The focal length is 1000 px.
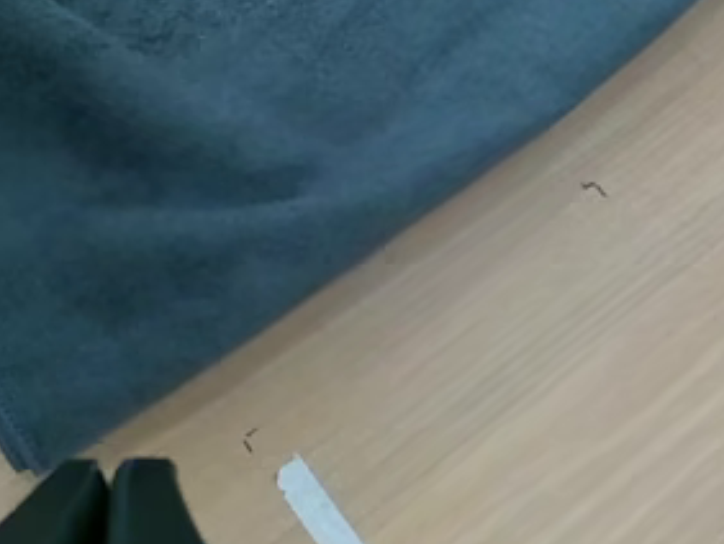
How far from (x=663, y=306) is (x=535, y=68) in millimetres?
100

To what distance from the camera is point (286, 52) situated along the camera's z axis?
362 millimetres

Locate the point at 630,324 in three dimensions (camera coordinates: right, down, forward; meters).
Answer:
(0.093, 0.018, 0.366)

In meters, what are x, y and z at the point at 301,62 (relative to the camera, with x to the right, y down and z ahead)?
(-0.022, -0.077, 0.362)

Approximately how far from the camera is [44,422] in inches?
11.68

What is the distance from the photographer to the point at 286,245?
13.35 inches

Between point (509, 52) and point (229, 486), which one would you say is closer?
point (229, 486)

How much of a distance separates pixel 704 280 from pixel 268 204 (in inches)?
6.35

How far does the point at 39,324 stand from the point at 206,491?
0.075m

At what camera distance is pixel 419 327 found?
13.63 inches

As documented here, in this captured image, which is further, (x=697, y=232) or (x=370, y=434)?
(x=697, y=232)

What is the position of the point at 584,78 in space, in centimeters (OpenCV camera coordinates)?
(8.3, -7.4, 38.9)

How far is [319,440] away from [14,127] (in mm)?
145

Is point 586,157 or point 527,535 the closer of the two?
point 527,535

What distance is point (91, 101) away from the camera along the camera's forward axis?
0.325 meters

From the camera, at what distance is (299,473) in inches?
12.66

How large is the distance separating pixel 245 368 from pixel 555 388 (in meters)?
0.107

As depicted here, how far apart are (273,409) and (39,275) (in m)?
0.087

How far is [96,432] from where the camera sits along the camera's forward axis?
30.3cm

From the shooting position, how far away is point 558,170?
1.237 ft

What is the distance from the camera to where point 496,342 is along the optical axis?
1.154 feet
